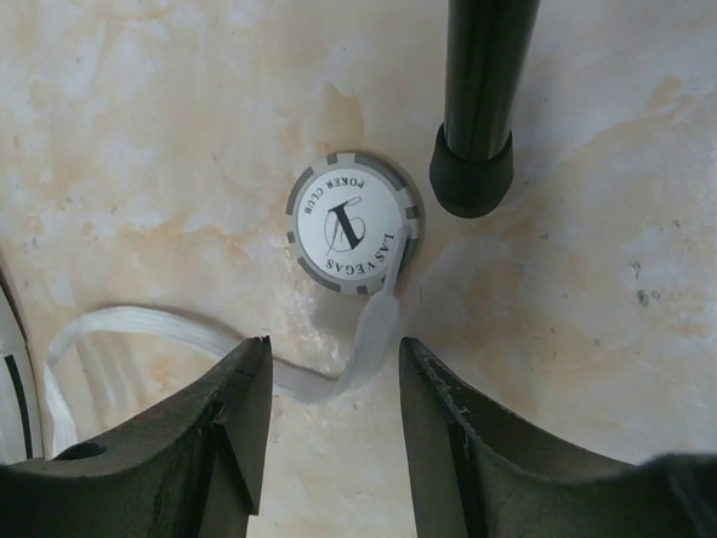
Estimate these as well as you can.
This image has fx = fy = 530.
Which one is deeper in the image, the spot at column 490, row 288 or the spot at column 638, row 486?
The spot at column 490, row 288 is further.
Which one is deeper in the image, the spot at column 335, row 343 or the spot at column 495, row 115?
The spot at column 335, row 343 is further.
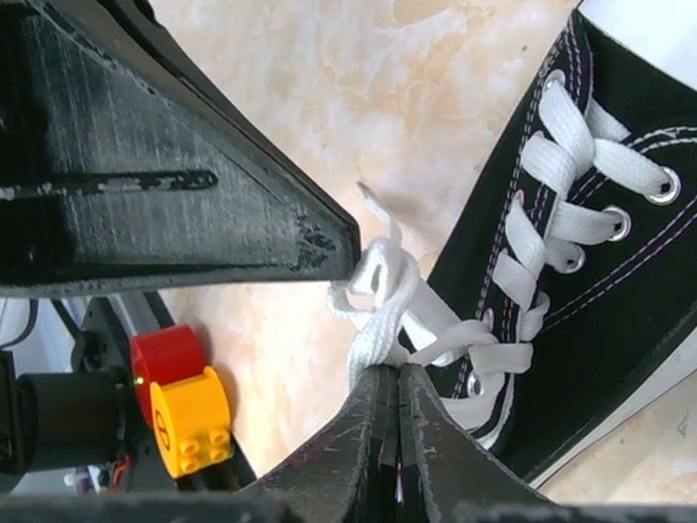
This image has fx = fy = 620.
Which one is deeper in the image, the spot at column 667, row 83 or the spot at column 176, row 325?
The spot at column 176, row 325 is further.
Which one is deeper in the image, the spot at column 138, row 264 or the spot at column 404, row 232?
The spot at column 404, row 232 is further.
